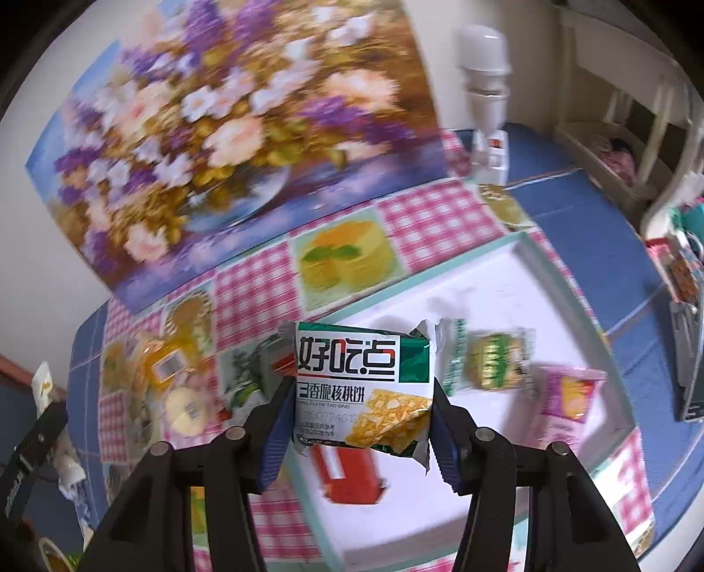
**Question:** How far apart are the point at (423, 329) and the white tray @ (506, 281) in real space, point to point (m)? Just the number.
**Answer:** 0.182

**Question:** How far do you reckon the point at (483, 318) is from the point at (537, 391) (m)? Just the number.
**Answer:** 0.086

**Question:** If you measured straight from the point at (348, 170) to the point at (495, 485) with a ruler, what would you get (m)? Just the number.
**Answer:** 0.333

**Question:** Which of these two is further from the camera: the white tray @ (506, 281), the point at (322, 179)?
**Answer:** point at (322, 179)

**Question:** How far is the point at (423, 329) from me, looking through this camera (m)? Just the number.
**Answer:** 0.111

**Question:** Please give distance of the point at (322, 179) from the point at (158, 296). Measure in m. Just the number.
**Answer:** 0.335

